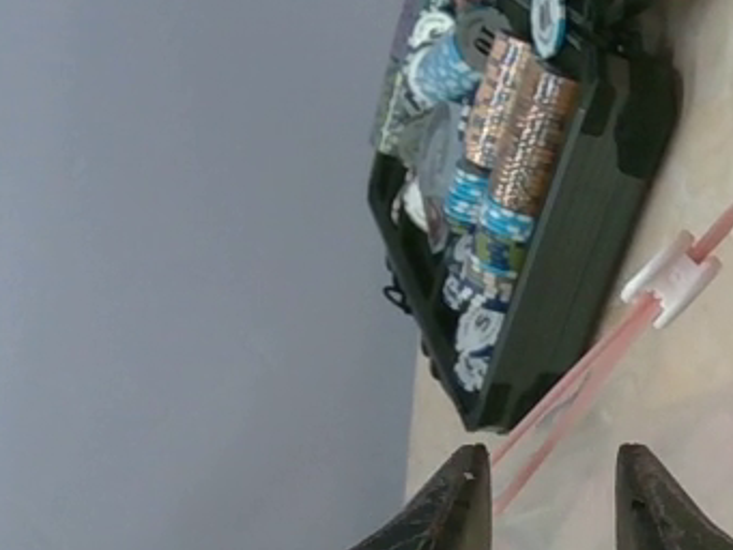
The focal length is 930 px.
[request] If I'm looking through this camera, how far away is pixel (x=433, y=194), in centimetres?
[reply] 56.3 centimetres.
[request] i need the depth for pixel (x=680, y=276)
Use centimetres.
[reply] It's roughly 11.4 centimetres from the lens.
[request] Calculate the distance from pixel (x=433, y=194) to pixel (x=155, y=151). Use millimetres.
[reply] 303 millimetres
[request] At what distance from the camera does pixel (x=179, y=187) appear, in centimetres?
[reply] It's 78.8 centimetres away.
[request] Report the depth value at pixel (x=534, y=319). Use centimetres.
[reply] It's roughly 45.8 centimetres from the lens.
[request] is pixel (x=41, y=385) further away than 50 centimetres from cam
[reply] Yes.
